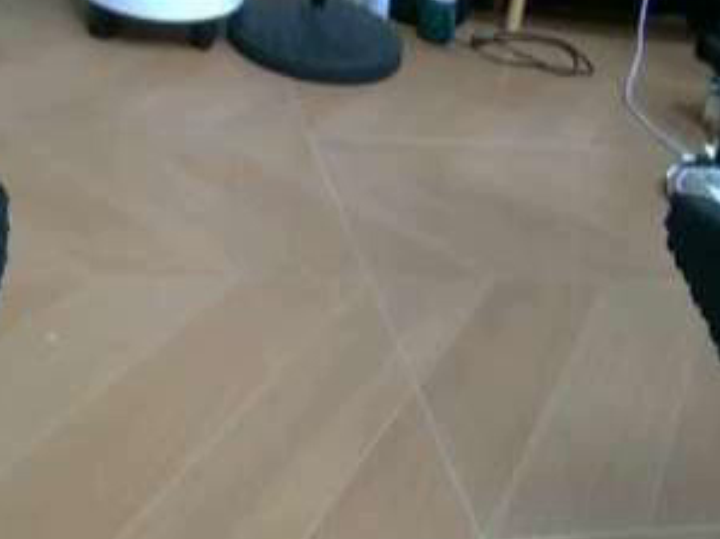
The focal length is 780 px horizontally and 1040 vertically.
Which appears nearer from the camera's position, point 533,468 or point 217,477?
point 217,477

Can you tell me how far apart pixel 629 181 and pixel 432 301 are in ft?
2.04

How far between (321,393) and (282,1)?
1137 mm

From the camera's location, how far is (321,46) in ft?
5.84

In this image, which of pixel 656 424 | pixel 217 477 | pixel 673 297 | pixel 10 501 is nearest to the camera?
pixel 10 501

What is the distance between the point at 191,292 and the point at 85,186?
0.29 m

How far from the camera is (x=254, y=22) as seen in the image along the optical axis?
1.81m

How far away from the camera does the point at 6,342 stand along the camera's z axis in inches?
36.72

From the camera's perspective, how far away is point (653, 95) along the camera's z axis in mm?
2005

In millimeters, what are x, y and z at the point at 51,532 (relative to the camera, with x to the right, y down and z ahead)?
(-306, 197, 757)

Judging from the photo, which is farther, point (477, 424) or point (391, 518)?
point (477, 424)

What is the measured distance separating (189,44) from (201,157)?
1.552ft

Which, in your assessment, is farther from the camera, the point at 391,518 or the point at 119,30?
the point at 119,30

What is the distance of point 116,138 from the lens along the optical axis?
1382 millimetres

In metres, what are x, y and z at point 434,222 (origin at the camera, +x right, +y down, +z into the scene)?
(0.122, -0.061, 1.357)

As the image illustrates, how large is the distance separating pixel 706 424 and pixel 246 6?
1243mm

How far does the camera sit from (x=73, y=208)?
118.4 centimetres

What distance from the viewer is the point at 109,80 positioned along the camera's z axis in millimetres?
1552

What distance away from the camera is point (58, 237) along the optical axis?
3.669ft

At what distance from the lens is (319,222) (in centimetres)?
128.8

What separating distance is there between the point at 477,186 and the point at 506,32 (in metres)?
0.82

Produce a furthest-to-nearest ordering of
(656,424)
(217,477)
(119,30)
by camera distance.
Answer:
(119,30)
(656,424)
(217,477)

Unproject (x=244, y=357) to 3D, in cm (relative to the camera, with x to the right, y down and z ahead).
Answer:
(-15.1, 8.4, 100.7)
